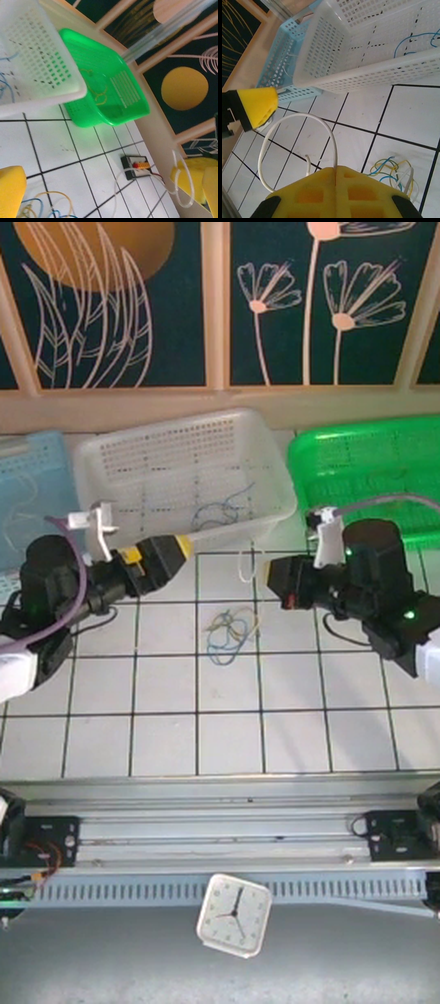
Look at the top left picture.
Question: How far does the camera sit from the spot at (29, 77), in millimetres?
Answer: 369 millimetres

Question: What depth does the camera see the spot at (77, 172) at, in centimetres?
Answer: 36.7 centimetres

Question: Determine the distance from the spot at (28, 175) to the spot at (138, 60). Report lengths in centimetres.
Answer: 69.0 centimetres

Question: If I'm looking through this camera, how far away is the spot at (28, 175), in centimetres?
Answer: 28.3 centimetres

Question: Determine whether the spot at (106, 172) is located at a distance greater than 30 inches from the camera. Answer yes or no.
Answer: no

